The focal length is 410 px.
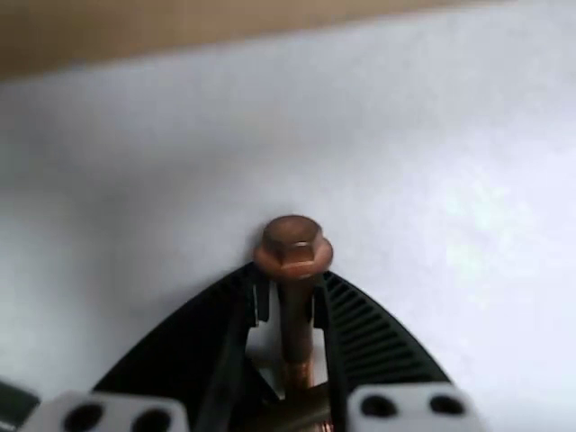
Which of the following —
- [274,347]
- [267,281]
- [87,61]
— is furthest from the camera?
[274,347]

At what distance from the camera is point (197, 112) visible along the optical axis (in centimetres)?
9.7

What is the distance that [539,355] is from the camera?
12.4cm

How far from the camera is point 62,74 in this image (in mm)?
95

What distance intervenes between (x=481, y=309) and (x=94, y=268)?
0.11m

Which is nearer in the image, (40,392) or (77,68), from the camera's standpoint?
(77,68)

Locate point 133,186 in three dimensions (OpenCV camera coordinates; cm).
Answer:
(-4.0, -0.8, 10.6)

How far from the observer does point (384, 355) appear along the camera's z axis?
0.09 m

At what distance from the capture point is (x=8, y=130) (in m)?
0.10

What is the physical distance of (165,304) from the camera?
0.396ft

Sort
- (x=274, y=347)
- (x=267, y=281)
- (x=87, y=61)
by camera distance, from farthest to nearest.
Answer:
(x=274, y=347) → (x=267, y=281) → (x=87, y=61)

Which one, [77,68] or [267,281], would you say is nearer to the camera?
[77,68]

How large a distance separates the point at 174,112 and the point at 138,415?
6.5 cm

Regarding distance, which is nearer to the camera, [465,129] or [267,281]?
[465,129]

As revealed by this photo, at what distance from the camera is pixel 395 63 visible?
91 millimetres

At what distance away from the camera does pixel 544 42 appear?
89 millimetres

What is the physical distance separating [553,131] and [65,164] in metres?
0.12

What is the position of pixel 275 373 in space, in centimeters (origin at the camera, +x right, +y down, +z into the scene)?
(-0.5, 5.5, 14.1)

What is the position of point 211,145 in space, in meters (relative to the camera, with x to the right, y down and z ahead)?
(-0.019, -0.017, 0.100)

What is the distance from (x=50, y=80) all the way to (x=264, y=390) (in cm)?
10.7

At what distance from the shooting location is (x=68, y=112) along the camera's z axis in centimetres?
9.8

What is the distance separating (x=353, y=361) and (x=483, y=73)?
7.0cm
